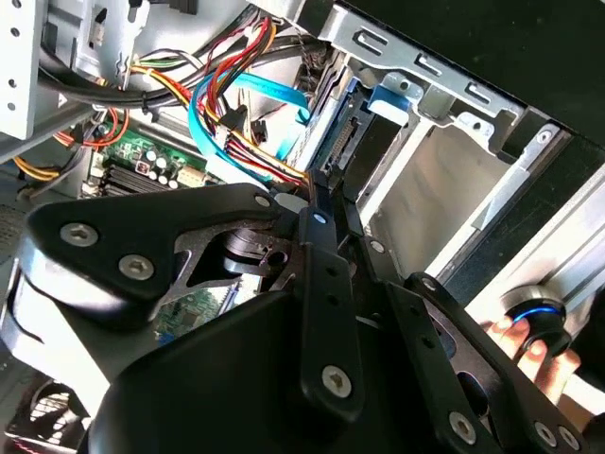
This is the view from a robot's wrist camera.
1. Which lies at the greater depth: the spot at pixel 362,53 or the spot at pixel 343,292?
The spot at pixel 362,53
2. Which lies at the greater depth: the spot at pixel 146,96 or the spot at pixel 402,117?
The spot at pixel 146,96
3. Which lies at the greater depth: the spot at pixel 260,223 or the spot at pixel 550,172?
The spot at pixel 550,172
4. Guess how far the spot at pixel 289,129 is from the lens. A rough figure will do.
0.23 m
